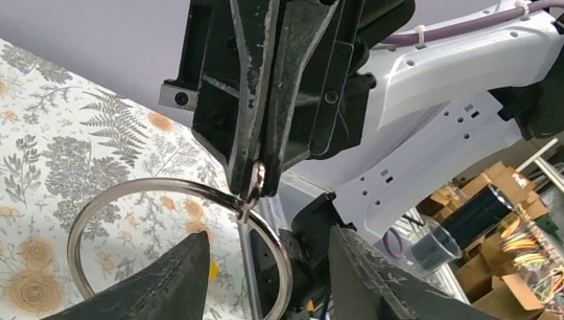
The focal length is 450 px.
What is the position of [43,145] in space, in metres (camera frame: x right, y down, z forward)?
(-0.272, -0.016, 0.506)

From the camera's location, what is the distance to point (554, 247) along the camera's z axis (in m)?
3.525

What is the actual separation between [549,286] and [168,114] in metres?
2.927

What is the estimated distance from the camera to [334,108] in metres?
0.201

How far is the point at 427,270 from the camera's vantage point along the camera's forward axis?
87.1 centimetres

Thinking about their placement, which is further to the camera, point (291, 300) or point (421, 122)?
point (421, 122)

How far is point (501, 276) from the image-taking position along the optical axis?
3031 millimetres

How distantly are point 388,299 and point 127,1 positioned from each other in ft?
2.094

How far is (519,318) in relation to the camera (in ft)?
8.677

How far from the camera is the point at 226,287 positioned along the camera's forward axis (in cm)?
52.7

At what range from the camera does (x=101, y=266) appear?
43.7 centimetres

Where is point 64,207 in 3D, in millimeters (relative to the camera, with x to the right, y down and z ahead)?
(-227, 50, 460)

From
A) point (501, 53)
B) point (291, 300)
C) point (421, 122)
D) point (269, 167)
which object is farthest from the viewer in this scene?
point (421, 122)

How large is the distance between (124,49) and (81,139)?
0.577 feet

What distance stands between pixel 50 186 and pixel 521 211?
12.766ft

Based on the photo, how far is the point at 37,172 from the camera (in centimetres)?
47.2

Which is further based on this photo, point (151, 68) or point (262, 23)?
point (151, 68)
